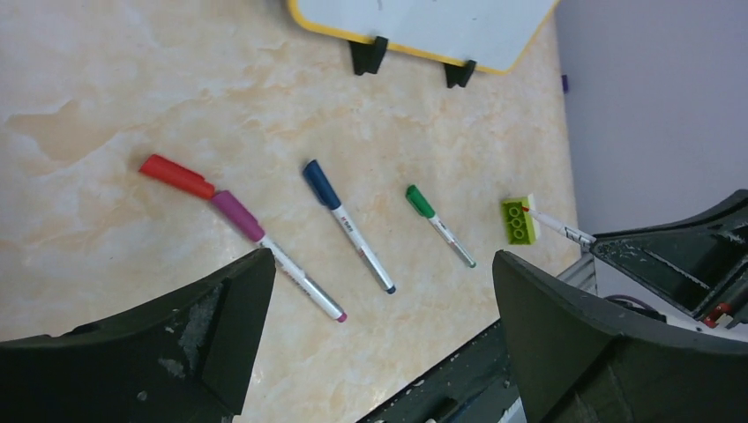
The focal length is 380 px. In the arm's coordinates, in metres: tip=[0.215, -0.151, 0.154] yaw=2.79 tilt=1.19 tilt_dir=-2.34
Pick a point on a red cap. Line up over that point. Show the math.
Red cap: pixel (160, 167)
Spot straight below the gripper: (225, 262)
Error right in the image ≈ -0.047 m
Error up in the image ≈ 0.053 m
Image right, in the arm's axes = (cos(yaw), sin(yaw)) = (cos(2.79), sin(2.79)) = (-0.939, 0.344)
Image up, in the arm's axes = (-sin(yaw), cos(yaw)) = (-0.344, -0.939)
Move = error right × image right + error up × image up = -0.047 × (-0.939, 0.344) + 0.053 × (-0.344, -0.939) = (0.026, -0.066) m
New position = tip + move = (0.215, -0.151) + (0.026, -0.066) = (0.241, -0.217) m
Length of the move = √(0.026² + (-0.066)²) = 0.071 m
Already lined up (within 0.02 m)? 0.071 ≥ 0.02, so no
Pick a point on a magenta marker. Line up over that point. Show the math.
Magenta marker: pixel (224, 200)
Spot straight below the gripper: (225, 262)
Error right in the image ≈ -0.008 m
Error up in the image ≈ 0.040 m
Image right, in the arm's axes = (cos(yaw), sin(yaw)) = (cos(2.79), sin(2.79)) = (-0.939, 0.344)
Image up, in the arm's axes = (-sin(yaw), cos(yaw)) = (-0.344, -0.939)
Move = error right × image right + error up × image up = -0.008 × (-0.939, 0.344) + 0.040 × (-0.344, -0.939) = (-0.006, -0.040) m
New position = tip + move = (0.215, -0.151) + (-0.006, -0.040) = (0.209, -0.191) m
Length of the move = √((-0.006)² + (-0.040)²) = 0.040 m
Already lined up (within 0.02 m)? 0.040 ≥ 0.02, so no
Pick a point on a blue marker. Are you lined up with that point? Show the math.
Blue marker: pixel (312, 172)
Spot straight below the gripper: (225, 262)
Error right in the image ≈ 0.059 m
Error up in the image ≈ 0.069 m
Image right, in the arm's axes = (cos(yaw), sin(yaw)) = (cos(2.79), sin(2.79)) = (-0.939, 0.344)
Image up, in the arm's axes = (-sin(yaw), cos(yaw)) = (-0.344, -0.939)
Move = error right × image right + error up × image up = 0.059 × (-0.939, 0.344) + 0.069 × (-0.344, -0.939) = (-0.079, -0.044) m
New position = tip + move = (0.215, -0.151) + (-0.079, -0.044) = (0.136, -0.195) m
Length of the move = √((-0.079)² + (-0.044)²) = 0.090 m
Lined up (within 0.02 m)? 0.090 ≥ 0.02, so no
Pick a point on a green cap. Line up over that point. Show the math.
Green cap: pixel (414, 196)
Spot straight below the gripper: (225, 262)
Error right in the image ≈ 0.181 m
Error up in the image ≈ 0.067 m
Image right, in the arm's axes = (cos(yaw), sin(yaw)) = (cos(2.79), sin(2.79)) = (-0.939, 0.344)
Image up, in the arm's axes = (-sin(yaw), cos(yaw)) = (-0.344, -0.939)
Move = error right × image right + error up × image up = 0.181 × (-0.939, 0.344) + 0.067 × (-0.344, -0.939) = (-0.193, -0.001) m
New position = tip + move = (0.215, -0.151) + (-0.193, -0.001) = (0.022, -0.152) m
Length of the move = √((-0.193)² + (-0.001)²) = 0.193 m
Already lined up (within 0.02 m)? 0.193 ≥ 0.02, so no
